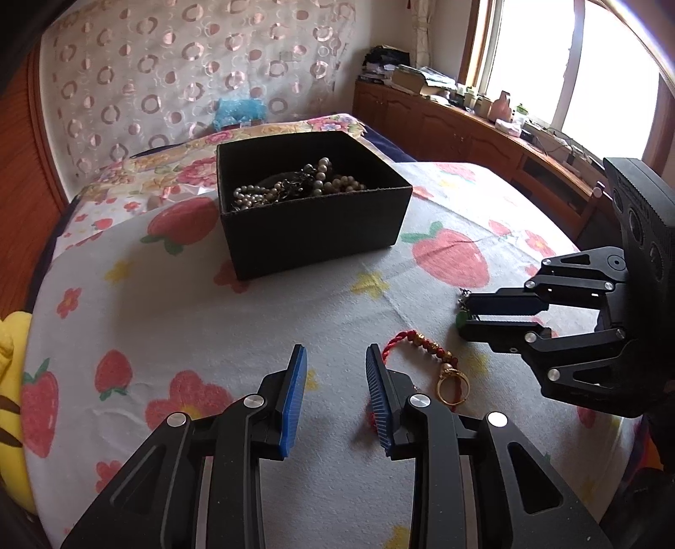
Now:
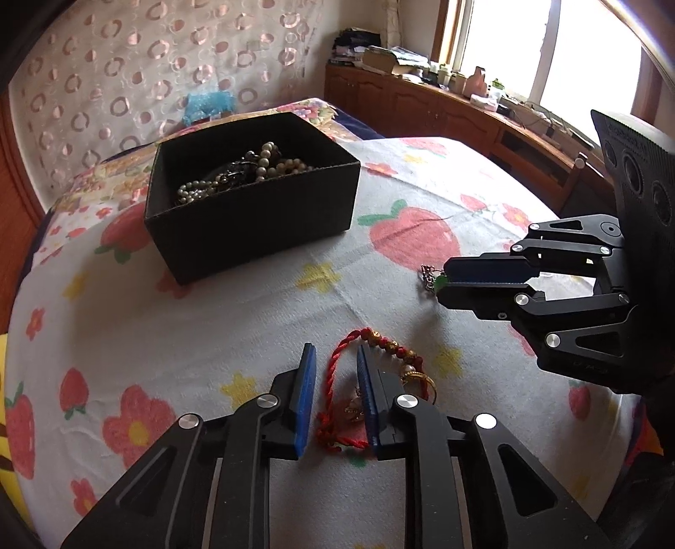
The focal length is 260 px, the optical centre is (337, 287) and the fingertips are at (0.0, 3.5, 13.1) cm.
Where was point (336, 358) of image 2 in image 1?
[386, 354]
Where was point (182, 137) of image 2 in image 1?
[240, 143]
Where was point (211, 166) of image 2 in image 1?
[266, 173]
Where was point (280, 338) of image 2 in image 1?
[338, 334]
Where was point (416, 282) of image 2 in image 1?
[452, 295]
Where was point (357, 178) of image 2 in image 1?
[408, 201]
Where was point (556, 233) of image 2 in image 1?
[565, 269]
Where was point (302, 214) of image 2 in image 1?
[359, 227]
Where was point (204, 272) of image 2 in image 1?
[265, 270]
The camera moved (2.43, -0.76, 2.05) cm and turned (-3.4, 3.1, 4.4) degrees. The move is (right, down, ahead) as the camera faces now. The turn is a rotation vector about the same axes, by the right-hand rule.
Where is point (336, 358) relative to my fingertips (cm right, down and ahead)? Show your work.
In image 1: (386, 354)
Lens distortion: too large to triangulate
Depth by eye ≈ 13.1 cm
Right of the camera = (x − centre x) × depth / focal length = (336 − 337) × 13.1 / 260 = -0.1 cm
Down from the camera = (y − centre y) × depth / focal length = (358 − 287) × 13.1 / 260 = 3.6 cm
Offset = (right, down, depth) − fingertips = (-0.1, 3.6, 13.1) − (0.0, 3.5, 13.1) = (-0.1, 0.1, 0.0) cm
Between the fingers? yes
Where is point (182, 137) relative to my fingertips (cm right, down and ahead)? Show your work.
In image 1: (240, 143)
Lens distortion: too large to triangulate
Depth by eye ≈ 16.8 cm
Right of the camera ≈ -13.4 cm
Down from the camera ≈ -12.9 cm
Offset = (right, down, depth) − fingertips = (-13.4, -12.9, 16.8) − (0.0, 3.5, 13.1) = (-13.4, -16.4, 3.7) cm
Between the fingers? no
